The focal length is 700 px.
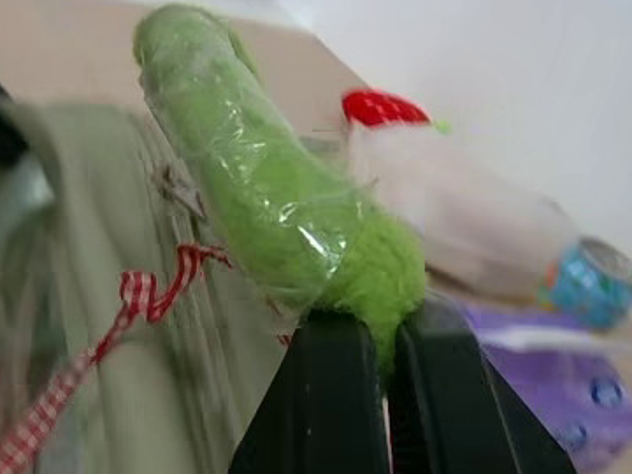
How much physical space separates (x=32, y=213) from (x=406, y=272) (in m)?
0.12

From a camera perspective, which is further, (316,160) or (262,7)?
(262,7)

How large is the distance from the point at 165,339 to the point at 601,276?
0.41m

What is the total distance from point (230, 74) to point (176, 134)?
0.045 feet

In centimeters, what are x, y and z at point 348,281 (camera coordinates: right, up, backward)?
(0.4, -0.5, -8.5)

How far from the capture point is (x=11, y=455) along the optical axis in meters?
0.15

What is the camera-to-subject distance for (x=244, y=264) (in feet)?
0.31

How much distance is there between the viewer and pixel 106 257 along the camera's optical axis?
164 mm

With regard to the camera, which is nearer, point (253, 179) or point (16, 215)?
point (253, 179)

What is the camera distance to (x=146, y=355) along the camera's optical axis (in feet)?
0.46

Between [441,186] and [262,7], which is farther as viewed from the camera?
[262,7]

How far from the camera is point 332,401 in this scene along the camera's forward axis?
2.67 inches

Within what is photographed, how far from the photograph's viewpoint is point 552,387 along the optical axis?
0.39 m

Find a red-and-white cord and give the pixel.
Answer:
(129,308)

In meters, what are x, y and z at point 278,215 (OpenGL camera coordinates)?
(-0.005, 0.003, -0.091)

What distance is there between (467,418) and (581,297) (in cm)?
45.2

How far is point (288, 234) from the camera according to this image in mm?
89

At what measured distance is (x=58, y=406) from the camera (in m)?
0.14
